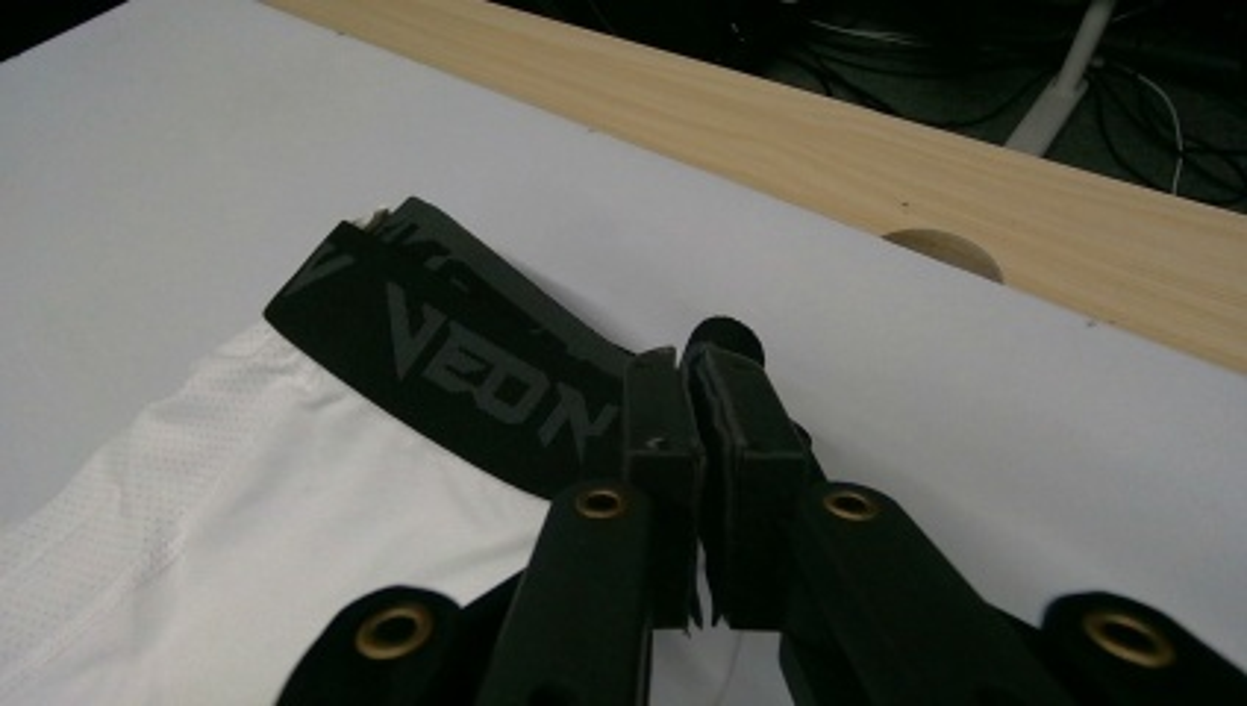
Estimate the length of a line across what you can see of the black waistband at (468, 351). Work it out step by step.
Actual size ≈ 5.1 cm
Edge pixels: (412, 426), (524, 278)
Apparent size = √((524 - 412)² + (426 - 278)²) = 186 px
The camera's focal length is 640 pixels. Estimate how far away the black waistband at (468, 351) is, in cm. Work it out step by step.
Depth = focal length · actual size / apparent size = 640 · 5.1 / 186 = 17.5 cm
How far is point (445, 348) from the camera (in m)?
0.167
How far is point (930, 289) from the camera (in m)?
0.201
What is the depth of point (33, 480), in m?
0.200
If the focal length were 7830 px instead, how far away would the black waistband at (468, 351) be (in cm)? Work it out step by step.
Depth = focal length · actual size / apparent size = 7830 · 5.1 / 186 = 214.7 cm
